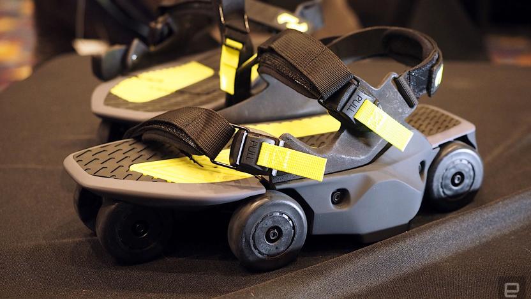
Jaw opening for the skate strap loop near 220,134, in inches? It's about 1.2 in across.
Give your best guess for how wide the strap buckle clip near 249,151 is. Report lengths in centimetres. Maybe 4.1 cm.
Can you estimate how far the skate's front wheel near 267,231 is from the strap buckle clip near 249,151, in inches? 2.4 in or so.
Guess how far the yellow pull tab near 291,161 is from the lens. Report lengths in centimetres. It's roughly 67.2 cm from the lens.
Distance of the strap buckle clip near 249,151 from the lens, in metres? I'd estimate 0.664 m.
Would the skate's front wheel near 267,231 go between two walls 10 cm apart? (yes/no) Yes
